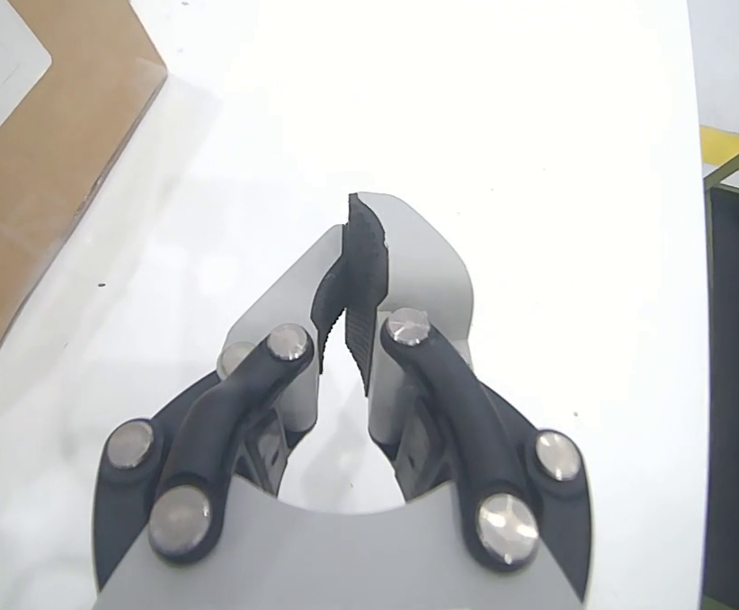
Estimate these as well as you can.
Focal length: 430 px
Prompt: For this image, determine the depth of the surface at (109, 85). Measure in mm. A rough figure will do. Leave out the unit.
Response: 198

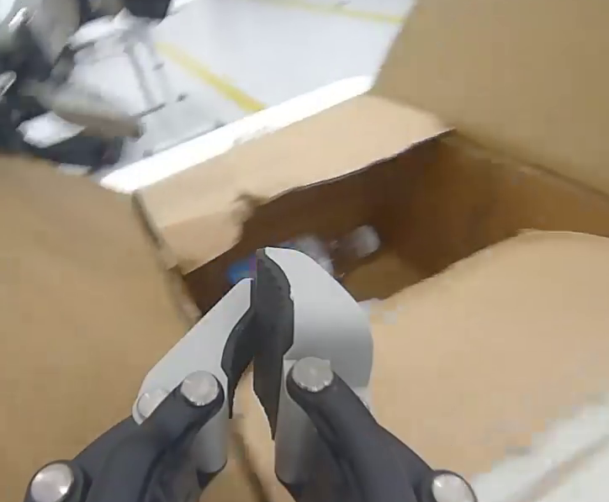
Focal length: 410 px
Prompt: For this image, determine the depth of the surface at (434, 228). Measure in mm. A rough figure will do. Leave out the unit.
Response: 376

